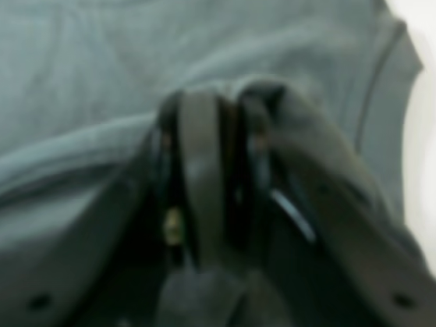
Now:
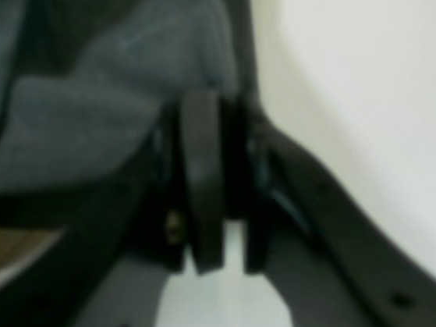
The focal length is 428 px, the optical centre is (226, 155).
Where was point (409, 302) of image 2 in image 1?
on the gripper
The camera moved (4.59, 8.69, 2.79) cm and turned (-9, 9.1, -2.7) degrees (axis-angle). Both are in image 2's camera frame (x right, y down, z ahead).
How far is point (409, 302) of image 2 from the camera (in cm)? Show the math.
Same point in image 1: it moves with the camera, so can't triangulate
Depth by eye ≈ 5.7 cm
